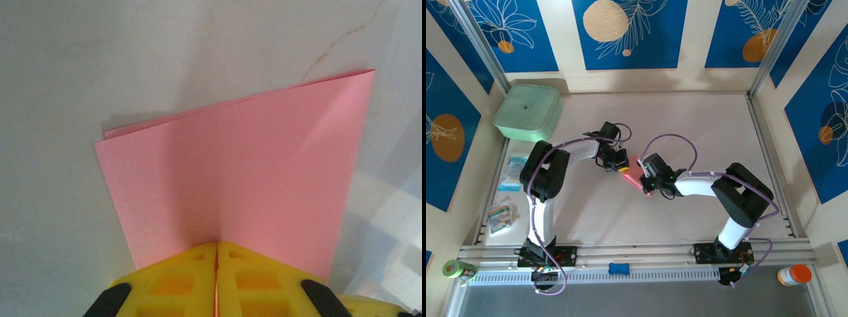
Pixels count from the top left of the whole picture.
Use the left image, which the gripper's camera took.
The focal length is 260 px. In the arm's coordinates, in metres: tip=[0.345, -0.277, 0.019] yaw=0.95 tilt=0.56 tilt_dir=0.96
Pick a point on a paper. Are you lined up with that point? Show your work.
Paper: at (237, 178)
Spot straight below the gripper: (215, 254)
Offset right in the image: about 0.007 m
Offset up in the image: about 0.030 m
Image right, in the arm's axes = (cos(yaw), sin(yaw)) = (cos(0.95), sin(0.95)) = (0.582, 0.813)
Image up, in the arm's axes = (-sin(yaw), cos(yaw)) = (-0.813, 0.582)
Move = offset right * image right + offset up * image up = 0.007 * (0.582, 0.813) + 0.030 * (-0.813, 0.582) = (-0.020, 0.023) m
Goal = tip + move = (0.345, -0.277) + (-0.020, 0.023) = (0.325, -0.254) m
Distance to move = sqrt((-0.020)^2 + 0.023^2) = 0.030 m
Lined up (within 0.02 m)? 0.030 >= 0.02, so no
